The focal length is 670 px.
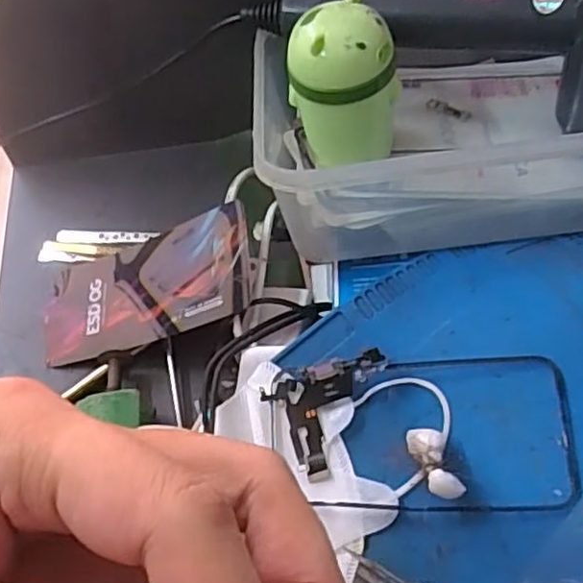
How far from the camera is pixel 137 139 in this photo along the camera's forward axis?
53.2 centimetres

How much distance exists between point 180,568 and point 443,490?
22.1 cm

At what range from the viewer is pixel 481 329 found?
0.352m

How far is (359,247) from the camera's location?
38.3 centimetres

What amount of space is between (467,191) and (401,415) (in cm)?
13.1

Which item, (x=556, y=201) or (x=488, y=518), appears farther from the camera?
(x=556, y=201)

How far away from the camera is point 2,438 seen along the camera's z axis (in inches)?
5.39

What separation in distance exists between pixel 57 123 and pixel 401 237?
0.939 feet

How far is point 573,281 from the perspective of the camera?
346 millimetres

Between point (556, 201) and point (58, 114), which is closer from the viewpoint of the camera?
point (556, 201)

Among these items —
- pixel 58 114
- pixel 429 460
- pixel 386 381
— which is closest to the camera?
pixel 429 460

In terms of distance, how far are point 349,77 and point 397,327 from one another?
5.28 inches

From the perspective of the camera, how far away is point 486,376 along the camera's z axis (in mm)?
344

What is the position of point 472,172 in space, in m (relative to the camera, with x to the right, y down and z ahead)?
(0.102, -0.068, 0.380)

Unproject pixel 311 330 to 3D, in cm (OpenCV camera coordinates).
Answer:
(1.1, 2.2, 38.0)

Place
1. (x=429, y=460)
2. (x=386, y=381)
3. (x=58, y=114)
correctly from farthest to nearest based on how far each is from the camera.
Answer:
(x=58, y=114) → (x=386, y=381) → (x=429, y=460)

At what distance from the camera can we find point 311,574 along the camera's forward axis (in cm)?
15.4

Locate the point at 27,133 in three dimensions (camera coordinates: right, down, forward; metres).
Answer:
(-0.197, -0.118, 0.504)

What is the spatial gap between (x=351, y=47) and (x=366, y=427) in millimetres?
193

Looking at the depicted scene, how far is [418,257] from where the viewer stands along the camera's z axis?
0.385m

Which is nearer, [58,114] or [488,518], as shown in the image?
[488,518]

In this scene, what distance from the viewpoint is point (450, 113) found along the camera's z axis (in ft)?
1.364

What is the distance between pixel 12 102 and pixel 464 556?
419 mm
